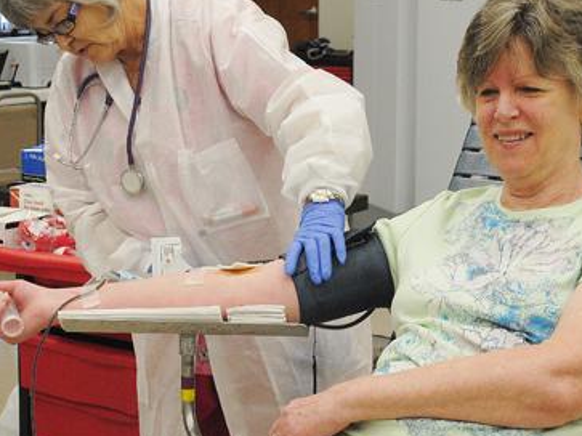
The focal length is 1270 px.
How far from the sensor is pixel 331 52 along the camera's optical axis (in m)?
5.79

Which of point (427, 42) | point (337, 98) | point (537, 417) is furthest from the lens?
point (427, 42)

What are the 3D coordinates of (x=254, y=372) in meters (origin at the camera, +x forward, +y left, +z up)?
(2.22, 0.06, -0.27)

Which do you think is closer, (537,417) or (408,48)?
(537,417)

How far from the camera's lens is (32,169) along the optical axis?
314 centimetres

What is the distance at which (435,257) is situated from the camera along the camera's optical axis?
171 cm

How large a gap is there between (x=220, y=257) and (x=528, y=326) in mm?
725

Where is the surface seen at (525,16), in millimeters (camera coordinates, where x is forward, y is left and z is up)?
(1623, -300, 257)

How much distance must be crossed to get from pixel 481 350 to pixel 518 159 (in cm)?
25

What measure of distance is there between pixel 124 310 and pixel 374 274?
35 centimetres

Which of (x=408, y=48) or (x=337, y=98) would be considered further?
(x=408, y=48)

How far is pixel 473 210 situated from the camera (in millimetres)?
1740

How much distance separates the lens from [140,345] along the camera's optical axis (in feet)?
7.68

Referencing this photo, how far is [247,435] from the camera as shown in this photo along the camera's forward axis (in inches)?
89.1

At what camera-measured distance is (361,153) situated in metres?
1.92

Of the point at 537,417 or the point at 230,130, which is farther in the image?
the point at 230,130

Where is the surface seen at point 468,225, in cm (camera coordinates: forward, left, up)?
(172, -24, -1)

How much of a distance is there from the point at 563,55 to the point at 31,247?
55.1 inches

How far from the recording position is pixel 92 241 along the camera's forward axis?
89.0 inches

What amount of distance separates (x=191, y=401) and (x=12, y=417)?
150 centimetres

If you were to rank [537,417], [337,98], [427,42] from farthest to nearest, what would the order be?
[427,42] → [337,98] → [537,417]

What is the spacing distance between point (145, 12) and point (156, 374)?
2.21 feet

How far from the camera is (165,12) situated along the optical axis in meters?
2.10
